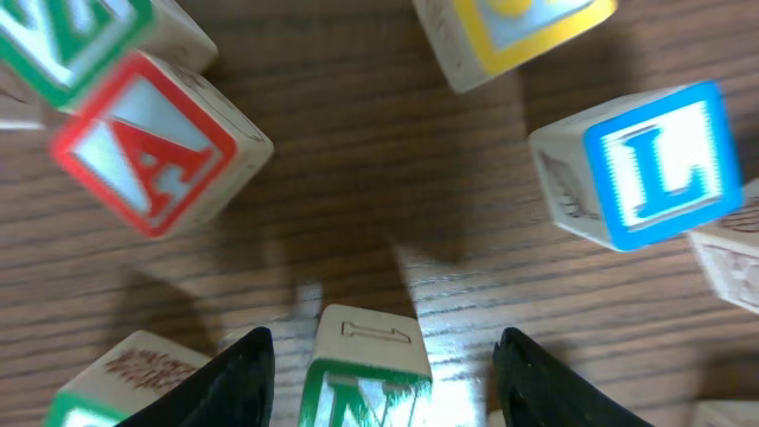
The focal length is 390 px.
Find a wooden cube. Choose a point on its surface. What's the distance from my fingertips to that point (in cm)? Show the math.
Where the fingertips would meet: at (378, 350), depth ≈ 9.5 cm
Wooden cube: at (368, 389), depth ≈ 8.9 cm
Forward = object depth − fingertip depth = 8.9 − 9.5 = -0.6 cm
Right of the fingertips ≈ -0.2 cm
Down from the fingertips ≈ 0.7 cm
Total distance = √(forward² + right² + down²) = √((-0.6)² + (-0.2)² + 0.7²) = 0.9 cm
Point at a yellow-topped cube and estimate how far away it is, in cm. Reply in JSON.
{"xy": [489, 34], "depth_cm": 7.8}
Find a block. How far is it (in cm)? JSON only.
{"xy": [636, 161], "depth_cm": 8.3}
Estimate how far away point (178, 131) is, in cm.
7.8
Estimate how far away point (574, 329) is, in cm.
12.2
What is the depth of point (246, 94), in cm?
10.7
